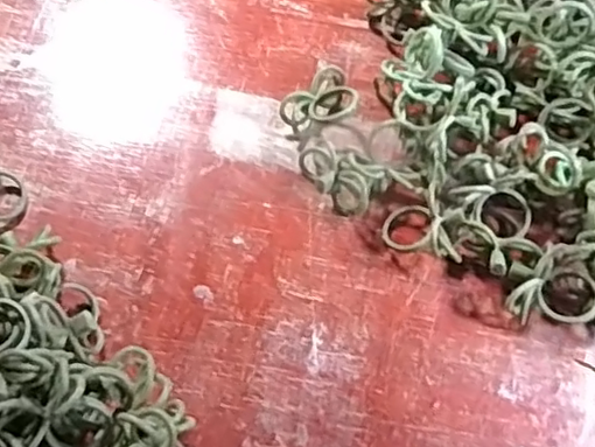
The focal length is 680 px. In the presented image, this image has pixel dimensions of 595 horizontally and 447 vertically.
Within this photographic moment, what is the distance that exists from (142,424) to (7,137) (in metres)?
0.143

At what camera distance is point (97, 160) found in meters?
0.290

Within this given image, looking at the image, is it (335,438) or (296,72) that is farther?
(296,72)

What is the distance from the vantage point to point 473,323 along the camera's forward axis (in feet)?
0.950

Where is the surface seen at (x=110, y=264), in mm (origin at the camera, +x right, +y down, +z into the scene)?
(-77, 16, 274)

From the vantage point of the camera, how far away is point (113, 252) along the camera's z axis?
27.6cm

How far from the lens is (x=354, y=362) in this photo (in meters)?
0.276

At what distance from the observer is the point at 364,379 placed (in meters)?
0.274

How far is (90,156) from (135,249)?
0.157ft

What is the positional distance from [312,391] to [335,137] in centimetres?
11.3

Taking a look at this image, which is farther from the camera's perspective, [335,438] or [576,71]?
[576,71]

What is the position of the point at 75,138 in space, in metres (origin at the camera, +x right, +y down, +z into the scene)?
(-0.100, -0.038, 0.292)

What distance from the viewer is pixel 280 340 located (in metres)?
0.274

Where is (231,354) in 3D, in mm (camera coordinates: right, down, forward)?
(-27, 50, 269)

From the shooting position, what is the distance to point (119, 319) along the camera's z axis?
26.8 centimetres

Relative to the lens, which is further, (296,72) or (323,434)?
(296,72)

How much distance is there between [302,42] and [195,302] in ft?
0.459

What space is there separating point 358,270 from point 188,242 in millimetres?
72

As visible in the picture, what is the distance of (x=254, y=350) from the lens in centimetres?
27.1

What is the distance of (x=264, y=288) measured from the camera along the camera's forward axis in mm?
281

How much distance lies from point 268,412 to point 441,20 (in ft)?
0.607
